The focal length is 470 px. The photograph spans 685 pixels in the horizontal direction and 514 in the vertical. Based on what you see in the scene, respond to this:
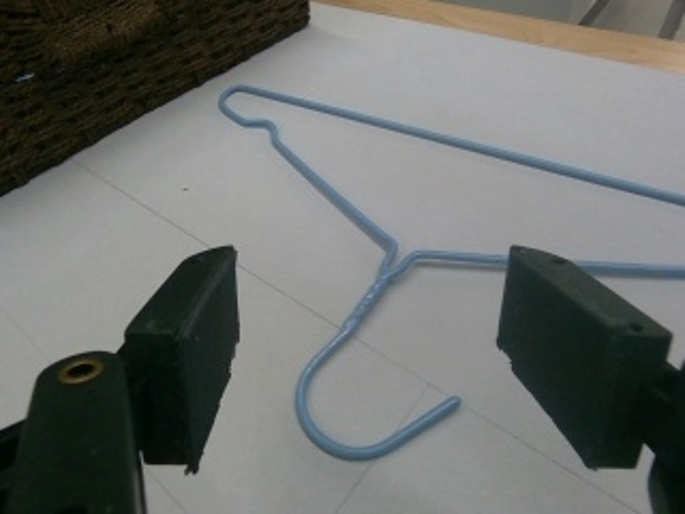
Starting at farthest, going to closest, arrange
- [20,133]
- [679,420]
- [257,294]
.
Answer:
[20,133] > [257,294] > [679,420]

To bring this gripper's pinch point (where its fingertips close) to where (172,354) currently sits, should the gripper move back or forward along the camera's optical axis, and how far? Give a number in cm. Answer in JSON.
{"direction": "back", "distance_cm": 4.5}

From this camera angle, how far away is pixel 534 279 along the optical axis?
9.0 centimetres

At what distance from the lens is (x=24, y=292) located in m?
0.24

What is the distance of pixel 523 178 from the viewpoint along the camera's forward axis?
266 millimetres

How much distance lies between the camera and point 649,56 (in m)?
0.38

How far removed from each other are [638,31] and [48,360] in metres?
2.17

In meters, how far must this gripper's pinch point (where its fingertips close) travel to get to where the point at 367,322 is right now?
0.10

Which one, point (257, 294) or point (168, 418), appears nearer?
point (168, 418)

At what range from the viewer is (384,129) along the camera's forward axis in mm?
310

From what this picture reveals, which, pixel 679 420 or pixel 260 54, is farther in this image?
pixel 260 54

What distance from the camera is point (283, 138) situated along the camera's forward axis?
0.31m

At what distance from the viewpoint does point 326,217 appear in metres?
0.26

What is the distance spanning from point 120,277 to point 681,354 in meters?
0.26

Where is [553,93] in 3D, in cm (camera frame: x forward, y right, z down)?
(32.2, 14.4, -11.2)

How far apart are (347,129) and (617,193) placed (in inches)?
6.48

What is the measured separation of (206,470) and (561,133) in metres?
0.27

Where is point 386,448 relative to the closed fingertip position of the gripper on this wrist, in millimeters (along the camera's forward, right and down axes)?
(58, 10, 64)

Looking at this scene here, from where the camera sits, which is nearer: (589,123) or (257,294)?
(257,294)

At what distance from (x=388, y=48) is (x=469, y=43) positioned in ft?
0.22

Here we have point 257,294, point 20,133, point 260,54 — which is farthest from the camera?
point 260,54

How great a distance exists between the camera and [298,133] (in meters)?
0.32

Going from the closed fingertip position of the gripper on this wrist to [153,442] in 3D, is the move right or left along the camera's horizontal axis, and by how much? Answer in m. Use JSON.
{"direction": "left", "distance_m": 0.035}

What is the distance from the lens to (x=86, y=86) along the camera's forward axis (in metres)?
0.31

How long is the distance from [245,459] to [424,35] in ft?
1.20

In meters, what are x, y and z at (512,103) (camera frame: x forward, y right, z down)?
(0.317, 0.115, -0.104)

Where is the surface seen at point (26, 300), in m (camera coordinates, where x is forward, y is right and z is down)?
(0.233, -0.163, 0.023)
